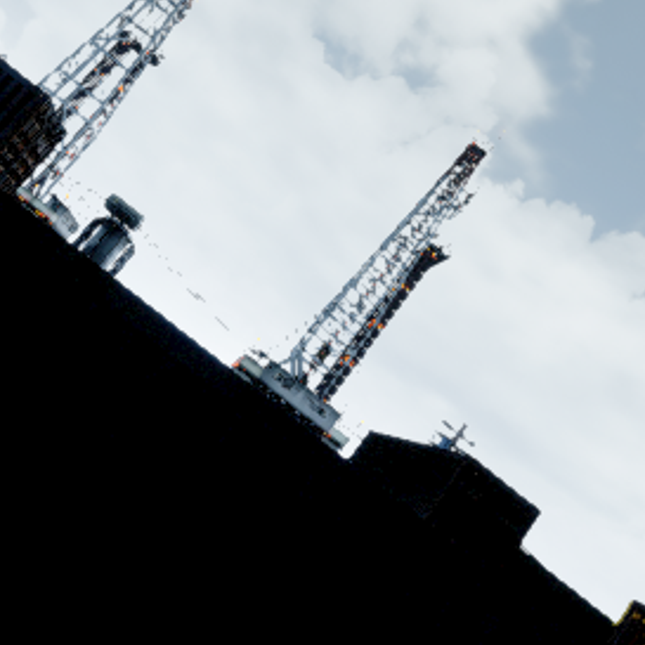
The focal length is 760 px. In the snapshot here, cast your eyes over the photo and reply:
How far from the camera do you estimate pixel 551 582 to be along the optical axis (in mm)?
34401

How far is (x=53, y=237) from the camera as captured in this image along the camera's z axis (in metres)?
4.69

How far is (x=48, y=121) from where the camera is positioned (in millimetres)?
18145

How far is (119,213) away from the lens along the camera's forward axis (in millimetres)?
33650

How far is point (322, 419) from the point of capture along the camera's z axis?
5934cm
